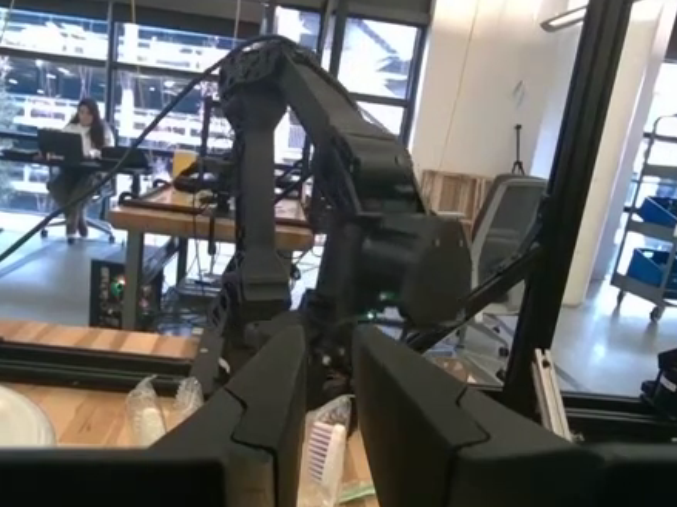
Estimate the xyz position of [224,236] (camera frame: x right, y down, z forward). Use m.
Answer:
(-0.415, -0.061, 1.775)

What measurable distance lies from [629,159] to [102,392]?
4.299 metres

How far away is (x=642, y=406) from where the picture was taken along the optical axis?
0.733 m

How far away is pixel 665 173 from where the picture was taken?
13.202 ft

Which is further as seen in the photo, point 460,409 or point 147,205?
point 147,205

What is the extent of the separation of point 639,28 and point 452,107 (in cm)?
133.2

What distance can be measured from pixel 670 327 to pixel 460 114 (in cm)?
227.2

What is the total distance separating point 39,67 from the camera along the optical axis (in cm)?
371.0

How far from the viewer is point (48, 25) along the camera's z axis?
3.660m

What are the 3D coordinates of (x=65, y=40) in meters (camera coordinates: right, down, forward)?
(-2.139, -1.672, 3.699)

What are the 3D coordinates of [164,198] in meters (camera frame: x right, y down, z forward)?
(-0.730, -0.232, 2.023)

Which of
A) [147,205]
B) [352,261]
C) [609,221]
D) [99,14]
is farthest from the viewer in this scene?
[609,221]

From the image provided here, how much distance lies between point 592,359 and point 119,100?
12.670ft

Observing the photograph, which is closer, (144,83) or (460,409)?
(460,409)

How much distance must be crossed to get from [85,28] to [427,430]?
4509mm

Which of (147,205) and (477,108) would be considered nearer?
(147,205)

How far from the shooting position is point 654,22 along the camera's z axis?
372.4cm

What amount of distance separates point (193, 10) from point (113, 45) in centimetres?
69.0

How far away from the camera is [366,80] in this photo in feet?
14.272

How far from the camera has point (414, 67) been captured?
14.141 feet

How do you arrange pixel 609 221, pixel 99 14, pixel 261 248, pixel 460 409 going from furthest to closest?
pixel 609 221 → pixel 99 14 → pixel 261 248 → pixel 460 409

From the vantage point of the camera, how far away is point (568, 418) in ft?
2.196

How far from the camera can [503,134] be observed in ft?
14.116
